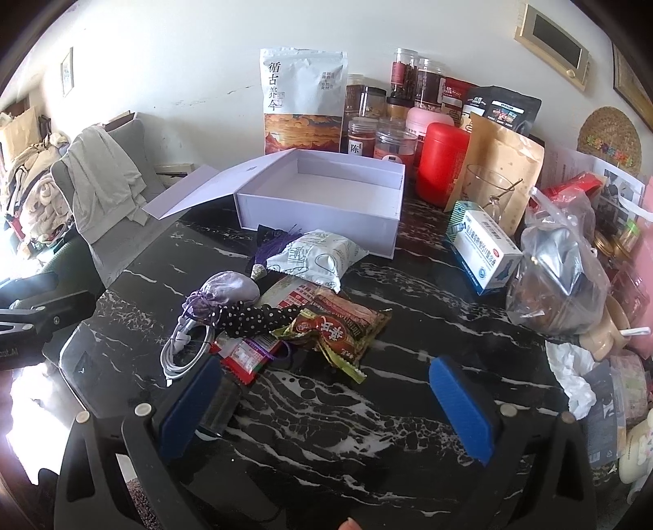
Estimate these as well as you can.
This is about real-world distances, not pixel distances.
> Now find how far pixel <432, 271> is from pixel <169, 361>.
About 327 mm.
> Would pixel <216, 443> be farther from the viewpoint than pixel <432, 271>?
No.
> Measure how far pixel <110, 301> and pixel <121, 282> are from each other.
About 36 mm.
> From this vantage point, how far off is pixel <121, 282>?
About 281 mm.
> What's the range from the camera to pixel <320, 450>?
About 168 mm.
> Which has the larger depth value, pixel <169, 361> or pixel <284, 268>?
Pixel <284, 268>.
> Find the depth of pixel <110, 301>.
About 257 mm.
